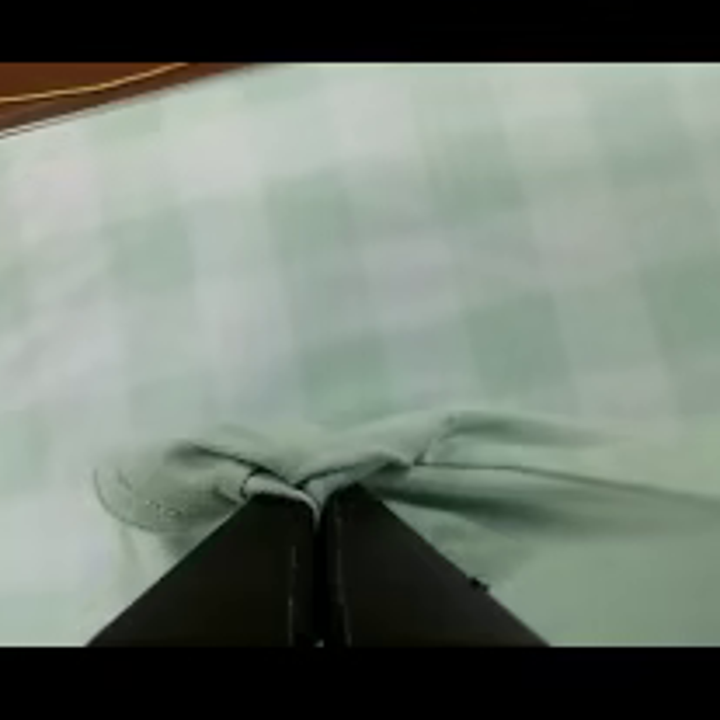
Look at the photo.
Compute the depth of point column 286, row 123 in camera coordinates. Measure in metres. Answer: 0.394
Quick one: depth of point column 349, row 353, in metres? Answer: 0.371
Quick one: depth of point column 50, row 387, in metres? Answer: 0.374
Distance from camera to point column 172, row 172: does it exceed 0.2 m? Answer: Yes.
